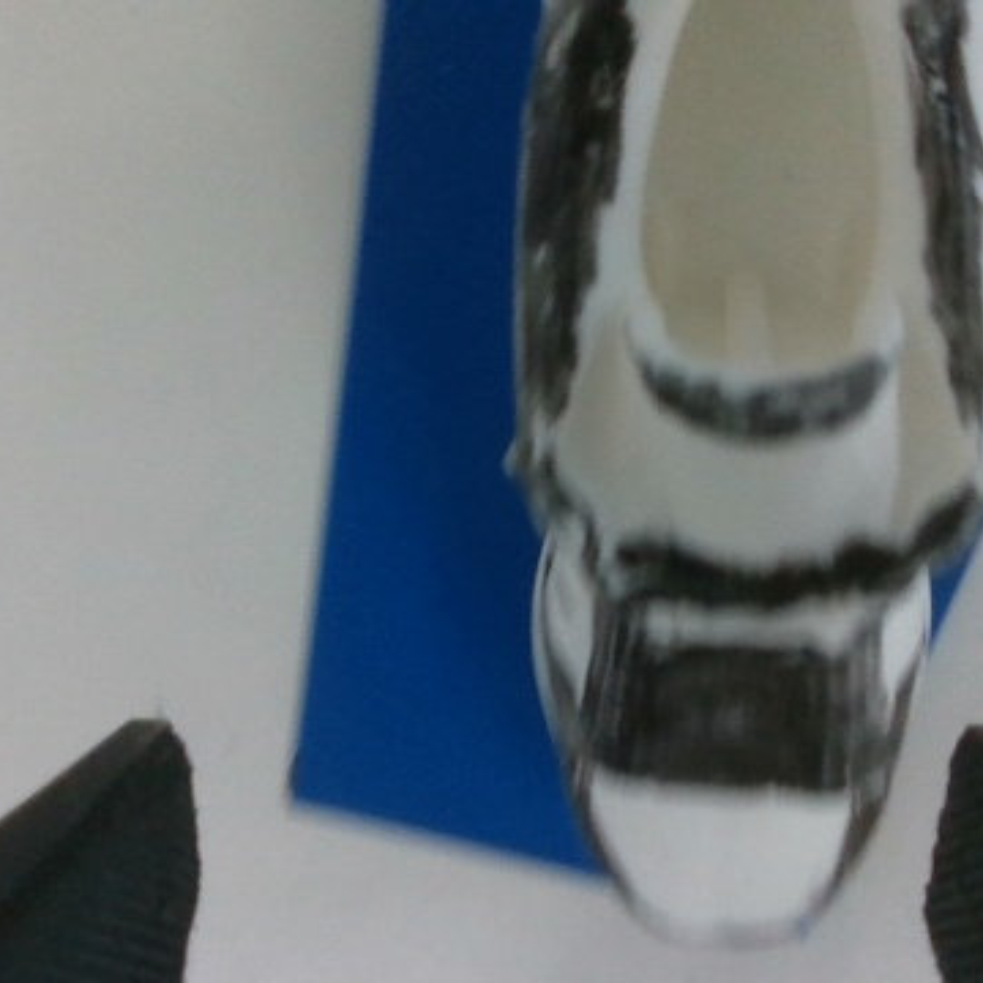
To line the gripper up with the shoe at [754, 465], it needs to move 2.5 centimetres to the right.
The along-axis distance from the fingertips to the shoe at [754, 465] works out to 4.1 centimetres.
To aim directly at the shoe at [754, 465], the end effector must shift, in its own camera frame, up.
